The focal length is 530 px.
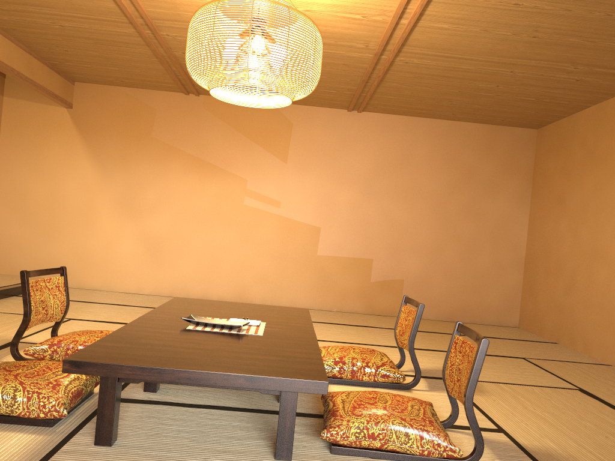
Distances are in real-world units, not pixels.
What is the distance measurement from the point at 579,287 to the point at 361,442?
4.09 m

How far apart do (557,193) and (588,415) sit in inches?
137

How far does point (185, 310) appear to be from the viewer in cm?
339

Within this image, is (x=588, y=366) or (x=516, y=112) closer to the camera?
(x=588, y=366)

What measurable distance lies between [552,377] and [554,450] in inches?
66.5

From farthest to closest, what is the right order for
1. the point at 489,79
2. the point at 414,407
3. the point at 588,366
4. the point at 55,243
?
the point at 55,243 → the point at 489,79 → the point at 588,366 → the point at 414,407

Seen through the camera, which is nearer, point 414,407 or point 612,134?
point 414,407

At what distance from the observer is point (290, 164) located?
6.57m

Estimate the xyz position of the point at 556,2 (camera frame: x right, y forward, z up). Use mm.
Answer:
(1559, 3335, 1494)

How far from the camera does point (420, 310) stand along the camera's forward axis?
3316 millimetres

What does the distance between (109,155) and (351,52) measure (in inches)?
136

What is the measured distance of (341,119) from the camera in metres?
6.59

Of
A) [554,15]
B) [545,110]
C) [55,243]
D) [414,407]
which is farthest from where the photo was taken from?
[55,243]

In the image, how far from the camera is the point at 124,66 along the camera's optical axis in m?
5.61

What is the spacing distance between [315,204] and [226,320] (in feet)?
12.4

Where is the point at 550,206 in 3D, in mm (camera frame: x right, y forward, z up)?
(2810, 6159, 398)

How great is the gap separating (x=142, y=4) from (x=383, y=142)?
347 centimetres

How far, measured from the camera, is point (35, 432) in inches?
85.1

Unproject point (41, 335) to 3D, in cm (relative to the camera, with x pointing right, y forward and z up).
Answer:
(-193, 385, -69)

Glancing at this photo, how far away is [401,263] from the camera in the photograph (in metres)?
6.64

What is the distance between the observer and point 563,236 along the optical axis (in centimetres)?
580

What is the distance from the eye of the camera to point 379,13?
374cm
